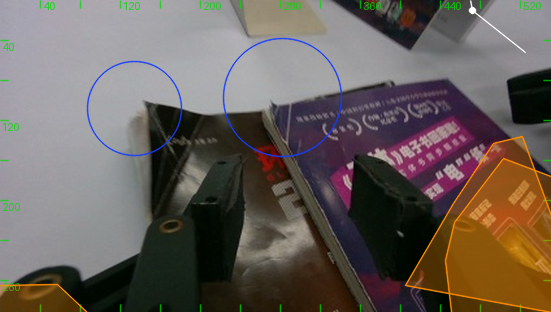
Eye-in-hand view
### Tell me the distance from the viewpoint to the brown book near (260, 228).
14.8 cm.

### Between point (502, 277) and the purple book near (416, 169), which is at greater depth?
The purple book near (416, 169).

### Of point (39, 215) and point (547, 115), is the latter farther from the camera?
Yep.

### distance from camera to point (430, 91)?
22.5 cm.

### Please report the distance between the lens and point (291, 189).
16.3 cm.

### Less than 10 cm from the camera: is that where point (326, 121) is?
Nope.

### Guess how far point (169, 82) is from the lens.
20.5 cm.

